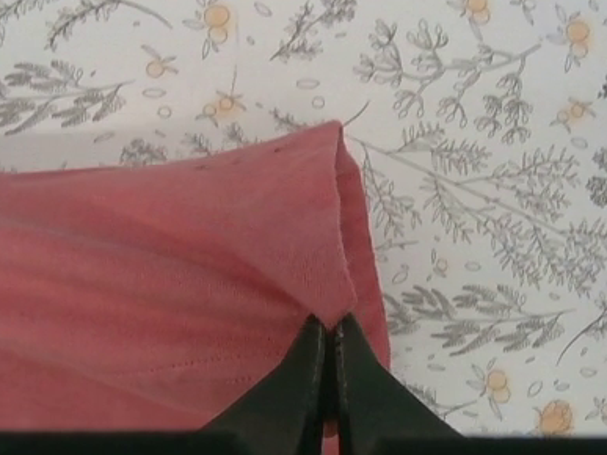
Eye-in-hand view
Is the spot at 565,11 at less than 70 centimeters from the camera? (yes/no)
yes

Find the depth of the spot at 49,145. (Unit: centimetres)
roughly 32.0 centimeters

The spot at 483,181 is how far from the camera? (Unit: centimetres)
roughly 32.4 centimeters

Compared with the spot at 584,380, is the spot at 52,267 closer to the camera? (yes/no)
yes

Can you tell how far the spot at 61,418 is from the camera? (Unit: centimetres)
roughly 27.5 centimeters

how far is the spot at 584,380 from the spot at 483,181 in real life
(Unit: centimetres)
roughly 12.0 centimeters

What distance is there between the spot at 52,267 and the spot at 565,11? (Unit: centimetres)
roughly 28.9 centimeters

